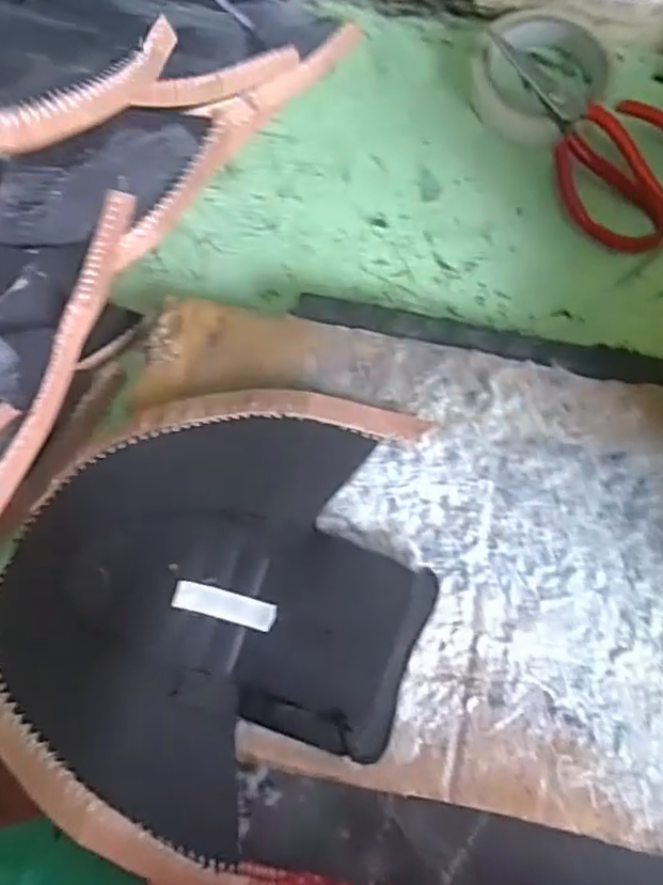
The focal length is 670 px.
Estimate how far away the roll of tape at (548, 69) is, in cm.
46.4
